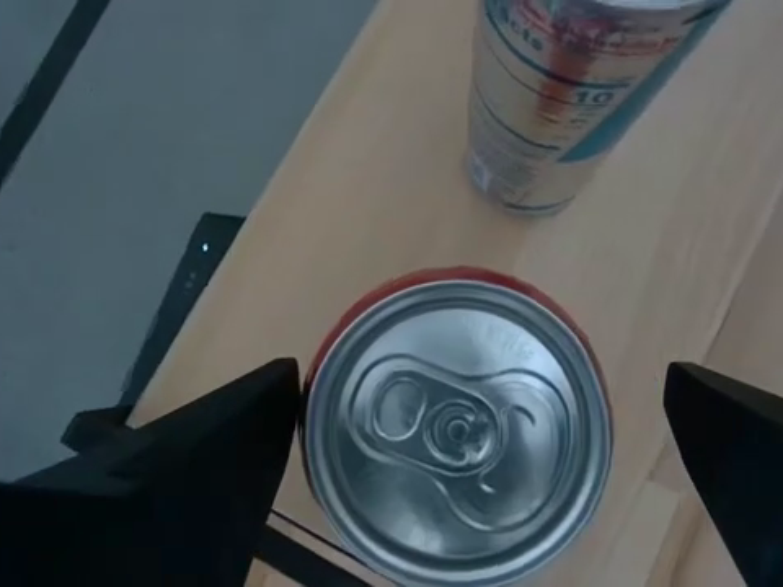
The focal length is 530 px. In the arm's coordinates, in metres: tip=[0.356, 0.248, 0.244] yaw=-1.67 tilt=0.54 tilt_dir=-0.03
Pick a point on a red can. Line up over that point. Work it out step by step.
Red can: at (454, 432)
Going straight down, the gripper lands at: (497, 391)
Error right in the image ≈ -0.009 m
Error up in the image ≈ -0.008 m
Image right, in the arm's axes = (cos(yaw), sin(yaw)) = (cos(-1.67), sin(-1.67)) = (-0.099, -0.995)
Image up, in the arm's axes = (-sin(yaw), cos(yaw)) = (0.995, -0.099)
Move = error right · image right + error up · image up = -0.009 · (-0.099, -0.995) + (-0.008) · (0.995, -0.099) = (-0.007, 0.010) m
Target = tip + move = (0.356, 0.248) + (-0.007, 0.010) = (0.349, 0.258) m
Distance to move = √((-0.007)² + 0.010²) = 0.012 m
Lined up already (within 0.02 m)? 0.012 < 0.02, so yes
